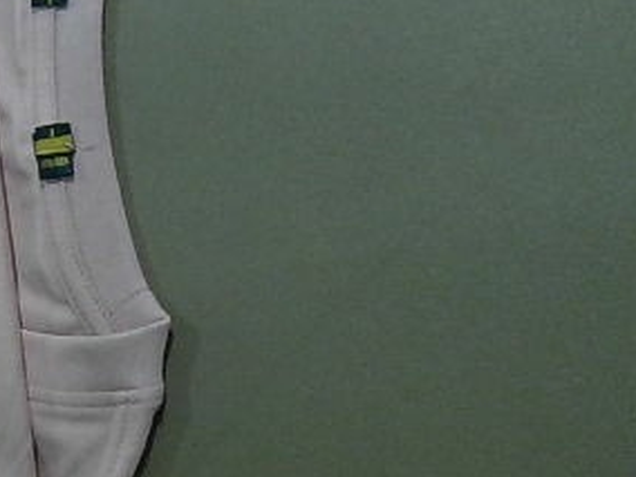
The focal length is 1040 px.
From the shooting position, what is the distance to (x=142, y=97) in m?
0.31

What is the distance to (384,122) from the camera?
0.29m

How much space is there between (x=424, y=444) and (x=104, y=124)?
0.13 meters

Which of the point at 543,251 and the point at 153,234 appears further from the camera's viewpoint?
the point at 153,234

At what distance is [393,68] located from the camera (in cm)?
29.2

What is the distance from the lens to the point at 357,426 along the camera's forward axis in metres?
0.28

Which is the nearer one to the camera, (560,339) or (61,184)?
(560,339)

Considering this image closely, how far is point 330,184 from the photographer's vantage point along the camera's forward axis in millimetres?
290

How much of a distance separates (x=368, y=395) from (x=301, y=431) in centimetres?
2.1

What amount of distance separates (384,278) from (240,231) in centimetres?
4.3

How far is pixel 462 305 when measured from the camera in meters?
0.28

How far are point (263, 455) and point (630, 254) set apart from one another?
0.11 metres

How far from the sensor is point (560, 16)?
0.29m

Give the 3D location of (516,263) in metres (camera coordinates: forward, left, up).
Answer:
(0.276, -0.051, -0.007)

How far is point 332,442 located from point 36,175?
0.12 meters

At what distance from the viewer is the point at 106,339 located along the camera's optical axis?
293 millimetres

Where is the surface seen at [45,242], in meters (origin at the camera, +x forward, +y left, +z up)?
(0.302, 0.081, -0.001)

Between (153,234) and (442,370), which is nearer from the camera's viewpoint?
(442,370)

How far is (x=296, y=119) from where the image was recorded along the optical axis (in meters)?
0.29

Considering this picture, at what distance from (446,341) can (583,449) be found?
43 mm

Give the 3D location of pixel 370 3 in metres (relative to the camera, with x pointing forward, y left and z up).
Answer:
(0.297, -0.014, 0.065)
